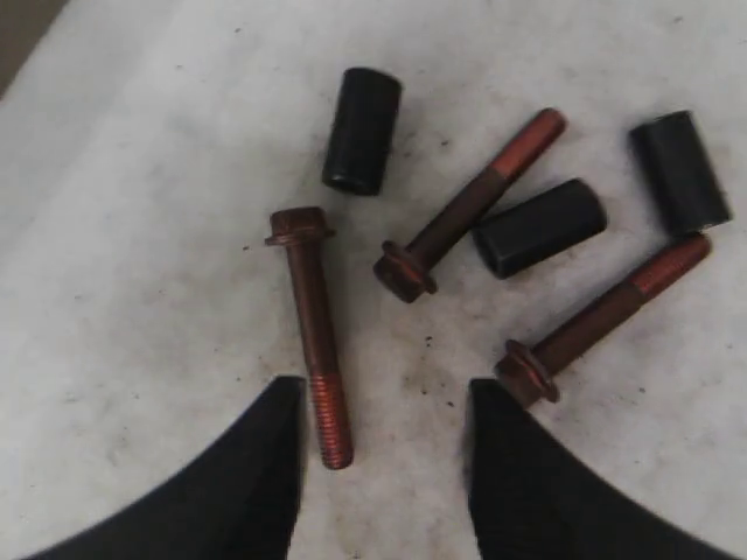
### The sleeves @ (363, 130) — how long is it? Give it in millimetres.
about 35 millimetres

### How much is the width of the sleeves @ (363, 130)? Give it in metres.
about 0.017 metres

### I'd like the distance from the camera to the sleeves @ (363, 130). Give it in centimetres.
about 16.0 centimetres

